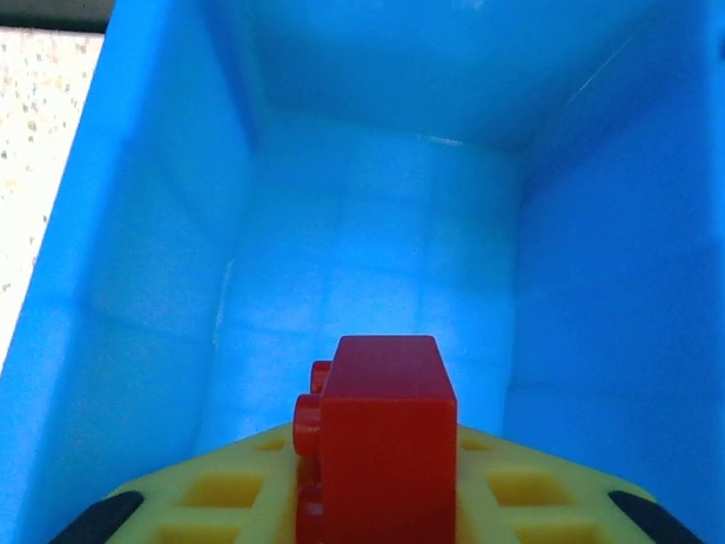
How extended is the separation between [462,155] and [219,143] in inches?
4.51

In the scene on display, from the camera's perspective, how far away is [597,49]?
149 mm

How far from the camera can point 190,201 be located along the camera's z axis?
13.7 centimetres

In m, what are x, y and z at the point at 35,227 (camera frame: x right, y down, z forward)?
(-0.141, -0.019, 0.197)

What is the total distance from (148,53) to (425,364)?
0.09 meters

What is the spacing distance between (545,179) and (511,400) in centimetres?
9.2

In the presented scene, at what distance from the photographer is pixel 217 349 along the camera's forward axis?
19.0 cm

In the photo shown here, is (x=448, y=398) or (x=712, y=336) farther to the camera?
(x=712, y=336)

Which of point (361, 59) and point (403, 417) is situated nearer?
point (403, 417)

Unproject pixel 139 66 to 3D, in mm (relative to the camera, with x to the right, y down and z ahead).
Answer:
(-49, -45, 100)

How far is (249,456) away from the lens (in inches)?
2.90

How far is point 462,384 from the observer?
7.76 inches

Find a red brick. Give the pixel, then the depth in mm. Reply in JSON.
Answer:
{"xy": [381, 445], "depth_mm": 63}

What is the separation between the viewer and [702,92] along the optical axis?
113 mm

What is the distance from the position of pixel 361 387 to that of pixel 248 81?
0.15 metres

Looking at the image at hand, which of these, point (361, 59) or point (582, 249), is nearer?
point (582, 249)

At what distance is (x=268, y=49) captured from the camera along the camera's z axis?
0.576ft

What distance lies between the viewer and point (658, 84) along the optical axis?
127mm
